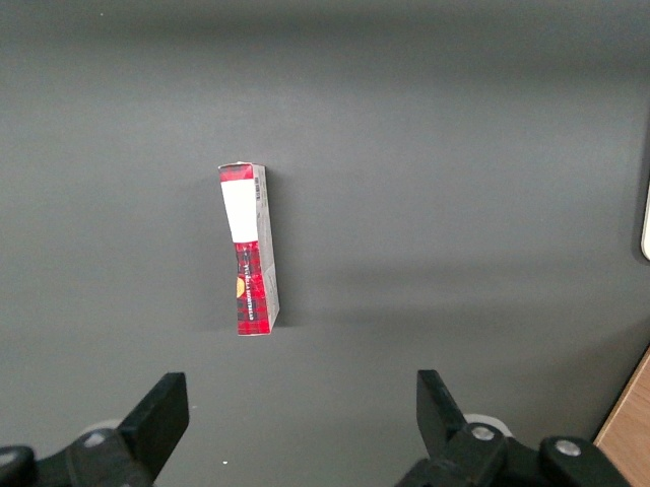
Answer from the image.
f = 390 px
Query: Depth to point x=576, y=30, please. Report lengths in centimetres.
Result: 47.7 centimetres
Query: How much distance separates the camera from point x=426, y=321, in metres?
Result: 0.555 metres
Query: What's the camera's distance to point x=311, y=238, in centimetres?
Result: 52.8 centimetres
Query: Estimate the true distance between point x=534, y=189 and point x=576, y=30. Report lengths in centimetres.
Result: 19.3 centimetres
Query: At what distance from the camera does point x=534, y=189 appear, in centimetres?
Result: 51.5 centimetres
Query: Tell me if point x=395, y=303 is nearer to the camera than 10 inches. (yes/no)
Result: No
